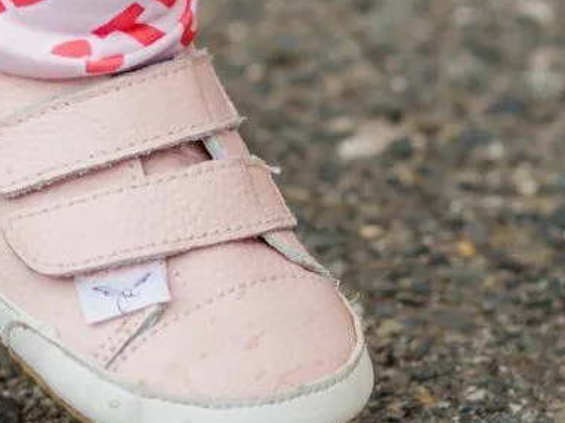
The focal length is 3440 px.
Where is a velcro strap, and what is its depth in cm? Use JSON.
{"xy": [151, 219], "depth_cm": 74.3}
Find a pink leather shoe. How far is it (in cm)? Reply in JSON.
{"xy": [119, 247], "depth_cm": 74.1}
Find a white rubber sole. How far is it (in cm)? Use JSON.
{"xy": [124, 400], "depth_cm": 73.8}
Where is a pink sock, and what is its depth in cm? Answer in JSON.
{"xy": [55, 2], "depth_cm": 73.9}
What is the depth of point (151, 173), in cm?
75.0
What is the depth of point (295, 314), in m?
0.741
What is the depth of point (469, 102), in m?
0.948
